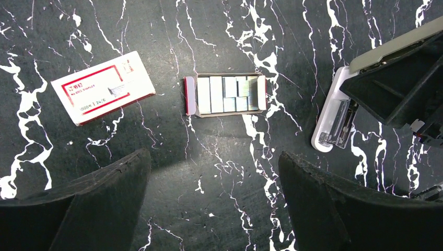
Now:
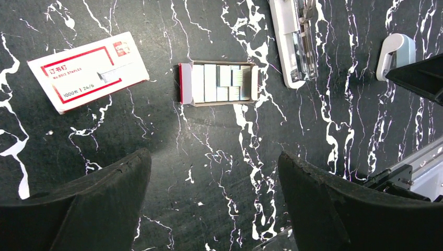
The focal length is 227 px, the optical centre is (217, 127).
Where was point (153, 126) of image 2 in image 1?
[162, 137]
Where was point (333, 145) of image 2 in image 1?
[360, 156]
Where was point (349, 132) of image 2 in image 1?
[380, 142]
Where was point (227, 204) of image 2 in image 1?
[240, 216]
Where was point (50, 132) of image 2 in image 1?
[71, 142]
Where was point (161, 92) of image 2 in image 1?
[169, 105]
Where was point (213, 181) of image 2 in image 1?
[224, 192]
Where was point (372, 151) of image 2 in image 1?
[413, 165]
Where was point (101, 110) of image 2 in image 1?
[114, 122]
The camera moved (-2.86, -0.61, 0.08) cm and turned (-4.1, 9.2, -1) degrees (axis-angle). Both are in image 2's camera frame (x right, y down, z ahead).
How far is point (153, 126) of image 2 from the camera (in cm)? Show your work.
Same point in image 1: (162, 137)
Lens distortion: small
With the camera's turn undone = (162, 137) rotated by (4.1, -9.2, 1) degrees = (121, 119)
Disparity in x = 121 - 153 = -32 px
Pixels from centre = 121 - 217 = -96 px
Depth = (focal length × move right - pixels from centre × move ahead) / disparity = (227 × (-2.86) - (-96) × 0.08) / (-32) = (-649.22 - (-7.68)) / (-32) = -641.54 / (-32) = 20.0 cm
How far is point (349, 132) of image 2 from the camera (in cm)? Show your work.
Same point in image 1: (380, 142)
Lens distortion: small
With the camera's turn undone = (380, 142) rotated by (4.1, -9.2, 1) degrees = (330, 127)
Disparity in x = 330 - 349 = -19 px
Pixels from centre = 330 - 217 = 113 px
Depth = (focal length × move right - pixels from centre × move ahead) / disparity = (227 × (-2.86) - 113 × 0.08) / (-19) = (-649.22 - 9.04) / (-19) = -658.26 / (-19) = 34.6 cm
